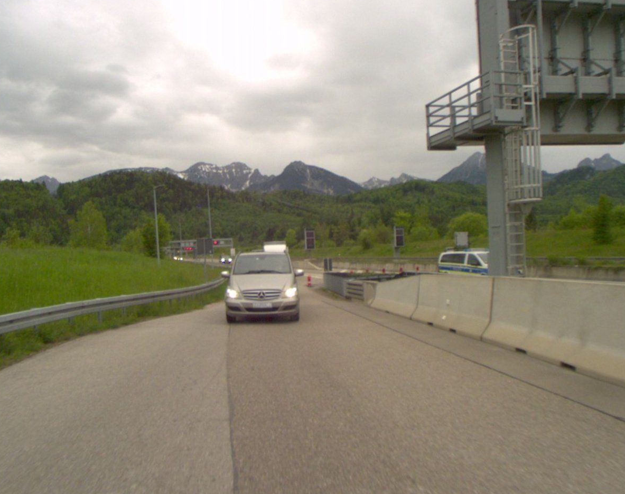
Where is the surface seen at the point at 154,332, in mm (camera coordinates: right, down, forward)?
(-3898, 2070, 11189)

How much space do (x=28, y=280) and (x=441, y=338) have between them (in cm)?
1284

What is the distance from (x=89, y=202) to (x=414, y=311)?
6323cm

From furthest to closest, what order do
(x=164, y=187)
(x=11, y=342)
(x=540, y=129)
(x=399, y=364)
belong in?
(x=164, y=187), (x=540, y=129), (x=11, y=342), (x=399, y=364)

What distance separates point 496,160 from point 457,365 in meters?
7.72

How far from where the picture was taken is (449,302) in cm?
1075

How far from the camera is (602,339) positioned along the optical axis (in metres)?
6.41

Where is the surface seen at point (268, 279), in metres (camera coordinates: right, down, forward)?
(-1.19, 0.84, 12.07)

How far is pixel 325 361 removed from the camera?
785 centimetres

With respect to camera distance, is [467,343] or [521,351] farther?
[467,343]

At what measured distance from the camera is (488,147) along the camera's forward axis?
45.4 ft

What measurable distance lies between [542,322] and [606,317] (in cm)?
121

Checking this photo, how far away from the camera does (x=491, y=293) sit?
9128 mm

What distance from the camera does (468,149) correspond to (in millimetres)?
14845

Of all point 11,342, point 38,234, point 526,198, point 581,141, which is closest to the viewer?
point 11,342

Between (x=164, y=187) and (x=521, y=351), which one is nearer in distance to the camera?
(x=521, y=351)

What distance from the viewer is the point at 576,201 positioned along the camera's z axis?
261ft

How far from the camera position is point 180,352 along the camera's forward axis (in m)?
8.74

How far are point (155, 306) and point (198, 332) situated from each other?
154 inches

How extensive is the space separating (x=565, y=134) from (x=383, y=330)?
8456mm

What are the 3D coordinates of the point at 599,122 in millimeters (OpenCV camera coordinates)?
(8145, -3541, 15181)

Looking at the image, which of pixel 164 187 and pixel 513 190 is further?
pixel 164 187

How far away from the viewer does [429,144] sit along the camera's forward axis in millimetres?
14649
